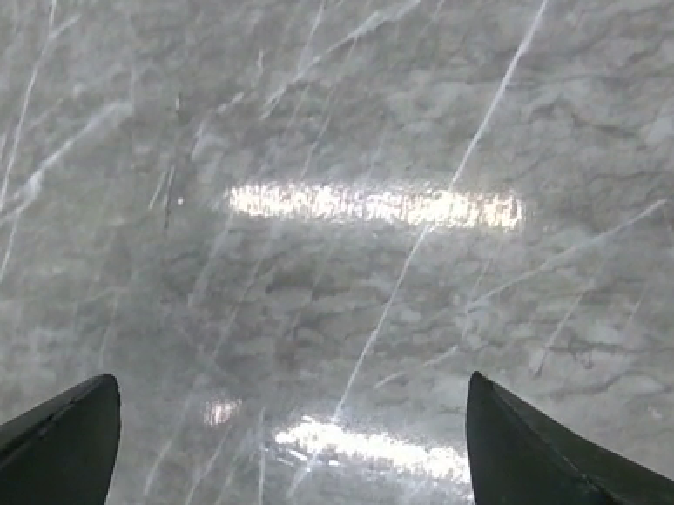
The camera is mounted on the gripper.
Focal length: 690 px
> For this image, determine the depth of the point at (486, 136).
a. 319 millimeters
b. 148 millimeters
a
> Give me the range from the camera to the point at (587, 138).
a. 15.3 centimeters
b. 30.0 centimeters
b
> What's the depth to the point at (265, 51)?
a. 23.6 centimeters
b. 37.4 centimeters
b
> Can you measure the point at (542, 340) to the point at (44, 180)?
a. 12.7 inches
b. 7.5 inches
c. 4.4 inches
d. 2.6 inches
a
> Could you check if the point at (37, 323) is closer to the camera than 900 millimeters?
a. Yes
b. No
a
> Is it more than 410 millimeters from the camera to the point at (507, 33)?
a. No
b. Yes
a
